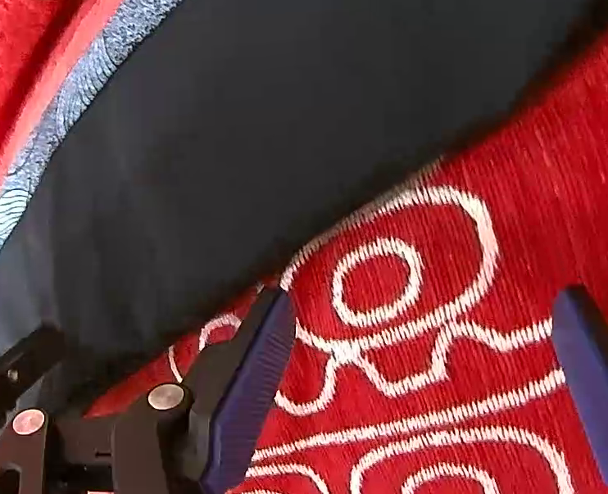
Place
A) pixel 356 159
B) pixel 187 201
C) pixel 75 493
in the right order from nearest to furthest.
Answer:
pixel 75 493
pixel 356 159
pixel 187 201

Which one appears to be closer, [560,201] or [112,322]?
[560,201]

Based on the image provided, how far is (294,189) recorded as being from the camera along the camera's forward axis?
0.157m

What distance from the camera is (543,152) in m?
0.113

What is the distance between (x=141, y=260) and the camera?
20.5cm

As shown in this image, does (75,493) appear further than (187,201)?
No

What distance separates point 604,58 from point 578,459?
0.106 m

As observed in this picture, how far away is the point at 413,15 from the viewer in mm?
127

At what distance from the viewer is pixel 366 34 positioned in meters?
0.136

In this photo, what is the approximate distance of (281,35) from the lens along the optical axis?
154mm

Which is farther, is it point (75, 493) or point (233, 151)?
point (233, 151)

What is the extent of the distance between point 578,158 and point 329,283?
0.081 metres

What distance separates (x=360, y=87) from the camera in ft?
0.457

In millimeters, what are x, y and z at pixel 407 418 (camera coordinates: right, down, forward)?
(28, 52, 142)

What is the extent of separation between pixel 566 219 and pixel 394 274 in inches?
1.99

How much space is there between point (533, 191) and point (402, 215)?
1.48 inches

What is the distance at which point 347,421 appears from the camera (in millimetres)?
155

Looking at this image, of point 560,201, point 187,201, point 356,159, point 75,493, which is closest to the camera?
point 75,493

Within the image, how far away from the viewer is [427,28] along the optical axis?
126 millimetres

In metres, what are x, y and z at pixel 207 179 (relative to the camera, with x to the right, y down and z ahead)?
(-0.035, -0.023, 0.178)

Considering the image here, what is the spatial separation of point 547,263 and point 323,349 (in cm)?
7.4

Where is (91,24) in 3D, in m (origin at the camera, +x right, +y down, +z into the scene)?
(-0.146, -0.135, 0.285)
